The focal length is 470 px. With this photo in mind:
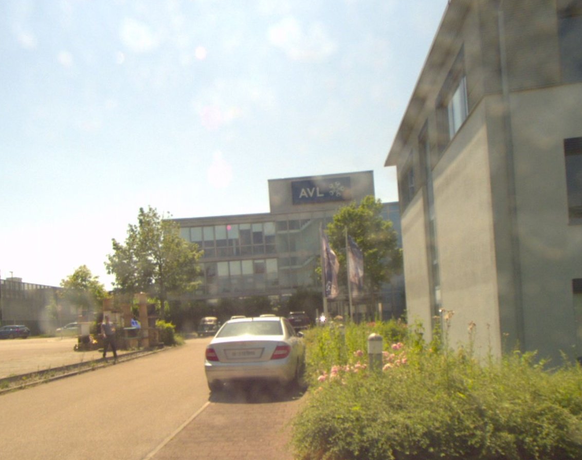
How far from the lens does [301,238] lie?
48936mm

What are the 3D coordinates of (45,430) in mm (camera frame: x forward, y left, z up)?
(6485, 3834, -3065)

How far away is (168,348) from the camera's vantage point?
23486mm

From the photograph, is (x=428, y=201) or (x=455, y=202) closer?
(x=455, y=202)

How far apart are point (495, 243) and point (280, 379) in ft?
21.4

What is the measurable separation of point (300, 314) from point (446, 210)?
20.9m

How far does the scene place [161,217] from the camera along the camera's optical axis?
38.2 metres

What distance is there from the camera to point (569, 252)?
448 inches

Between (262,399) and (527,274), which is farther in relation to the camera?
(527,274)

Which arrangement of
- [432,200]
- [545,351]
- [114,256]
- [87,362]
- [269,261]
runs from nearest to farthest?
[545,351] < [87,362] < [432,200] < [114,256] < [269,261]

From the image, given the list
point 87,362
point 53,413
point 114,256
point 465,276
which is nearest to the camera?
point 53,413

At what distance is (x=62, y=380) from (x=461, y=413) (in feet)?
39.2

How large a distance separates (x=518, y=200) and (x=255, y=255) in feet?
118

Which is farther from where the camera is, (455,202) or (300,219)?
(300,219)

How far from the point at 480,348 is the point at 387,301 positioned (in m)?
33.6

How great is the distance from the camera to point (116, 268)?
1370 inches

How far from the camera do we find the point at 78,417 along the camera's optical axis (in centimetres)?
744

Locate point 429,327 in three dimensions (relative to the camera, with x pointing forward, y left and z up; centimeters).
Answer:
(1916, -546, -401)

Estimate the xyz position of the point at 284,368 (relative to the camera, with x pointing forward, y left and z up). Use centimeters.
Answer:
(798, 14, -244)

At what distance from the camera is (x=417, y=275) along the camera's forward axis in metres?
21.3

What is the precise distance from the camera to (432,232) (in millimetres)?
19347

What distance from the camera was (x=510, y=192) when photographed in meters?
11.7

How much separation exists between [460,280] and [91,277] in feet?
123
